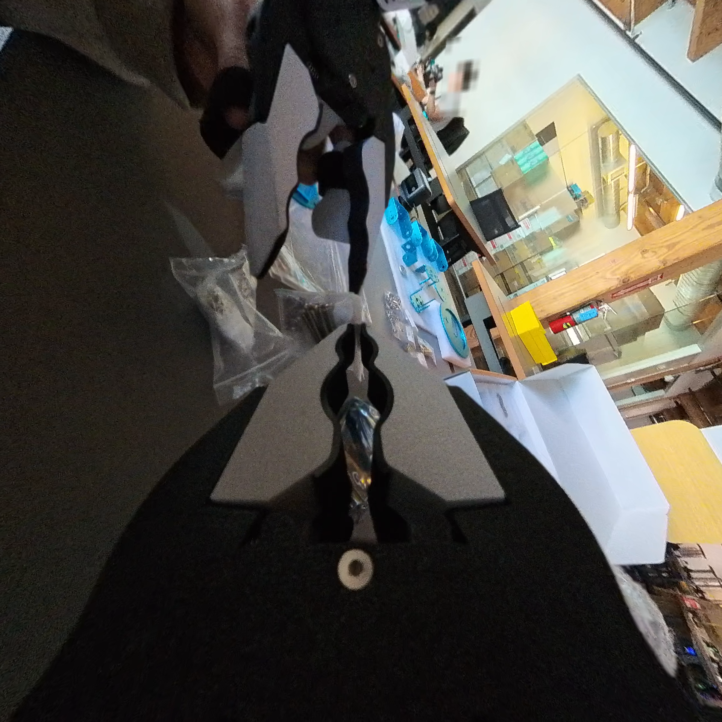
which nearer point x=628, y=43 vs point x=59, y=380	Point x=59, y=380.
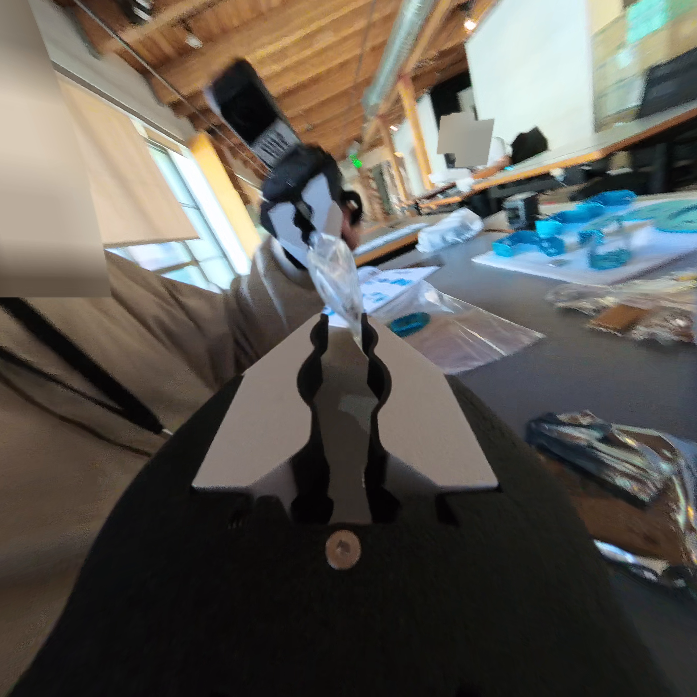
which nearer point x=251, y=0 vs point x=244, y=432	Point x=244, y=432.
